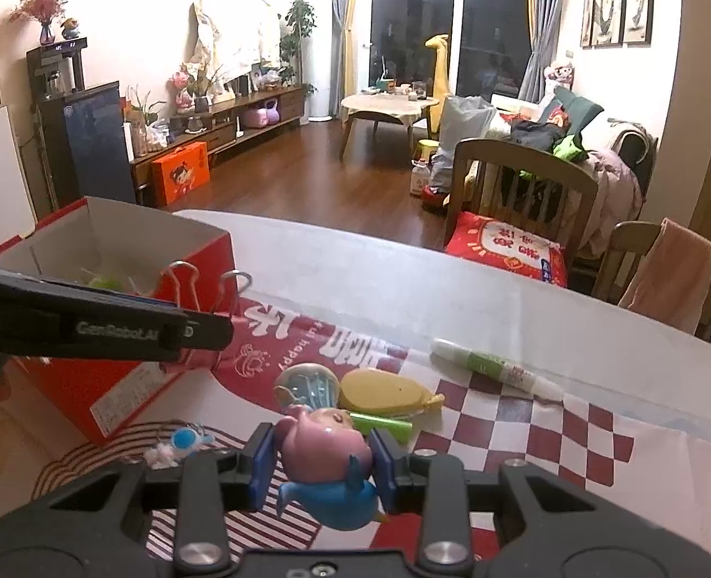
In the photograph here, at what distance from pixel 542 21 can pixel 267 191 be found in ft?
11.255

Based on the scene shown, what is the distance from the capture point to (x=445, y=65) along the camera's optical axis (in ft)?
13.112

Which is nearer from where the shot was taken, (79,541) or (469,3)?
(79,541)

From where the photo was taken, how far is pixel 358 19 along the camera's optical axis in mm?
4078

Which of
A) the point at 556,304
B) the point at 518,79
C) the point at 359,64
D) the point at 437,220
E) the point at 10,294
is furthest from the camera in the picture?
the point at 359,64

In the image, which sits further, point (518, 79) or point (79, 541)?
point (518, 79)

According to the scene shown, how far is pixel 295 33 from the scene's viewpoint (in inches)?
149.30

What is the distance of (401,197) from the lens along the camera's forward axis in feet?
8.857

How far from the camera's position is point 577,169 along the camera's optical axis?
1.040 m

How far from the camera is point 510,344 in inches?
16.79

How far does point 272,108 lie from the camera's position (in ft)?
11.932

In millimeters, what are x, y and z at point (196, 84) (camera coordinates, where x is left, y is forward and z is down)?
(1194, 2813, -1632)

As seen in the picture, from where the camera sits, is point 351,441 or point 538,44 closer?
point 351,441

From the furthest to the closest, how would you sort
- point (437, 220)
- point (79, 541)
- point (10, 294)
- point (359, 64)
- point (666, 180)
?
point (359, 64), point (437, 220), point (666, 180), point (10, 294), point (79, 541)

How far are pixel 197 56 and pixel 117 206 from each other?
3076 mm

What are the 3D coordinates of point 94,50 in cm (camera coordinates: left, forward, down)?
(155.1, 189.4, -155.1)

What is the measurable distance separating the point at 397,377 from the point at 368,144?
366.7cm

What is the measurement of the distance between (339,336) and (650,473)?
34.2 cm

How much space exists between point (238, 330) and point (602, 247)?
1707 mm

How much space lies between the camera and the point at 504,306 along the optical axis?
1.578 ft

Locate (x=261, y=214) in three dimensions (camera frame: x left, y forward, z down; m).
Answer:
(0.543, 2.384, -0.445)

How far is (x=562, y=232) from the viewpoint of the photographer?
1.616m

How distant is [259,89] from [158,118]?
1.337 meters
